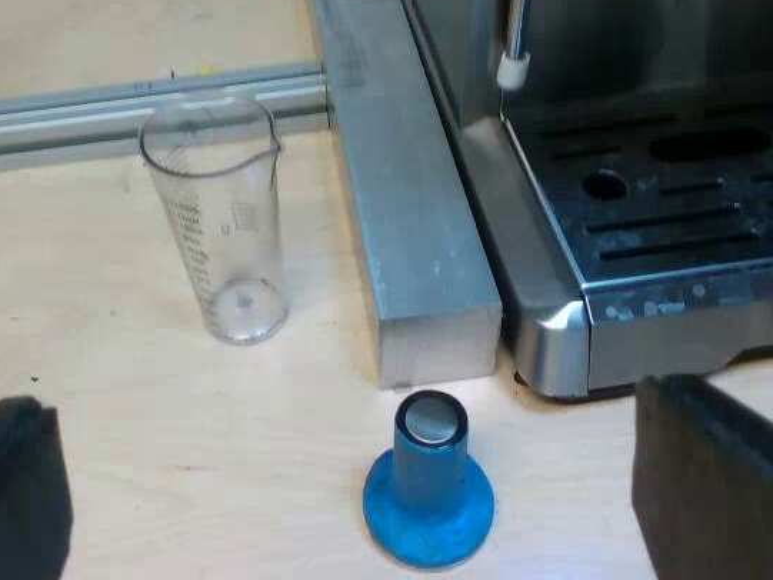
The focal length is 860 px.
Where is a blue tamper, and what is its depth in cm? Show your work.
Position in the image: (427, 495)
Edges: (364, 502), (476, 463)
Span in pixels = sqrt((476 - 364)^2 + (502 - 463)^2) = 119 px
Real span: about 4.7 cm
Distance from the camera = focal length * real span / span in pixels = 860 * 4.7 / 119 = 34.0 cm
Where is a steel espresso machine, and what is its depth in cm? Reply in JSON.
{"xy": [593, 33], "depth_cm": 39.6}
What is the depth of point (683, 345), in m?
0.350
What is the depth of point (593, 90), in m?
0.419
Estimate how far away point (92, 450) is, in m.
0.374
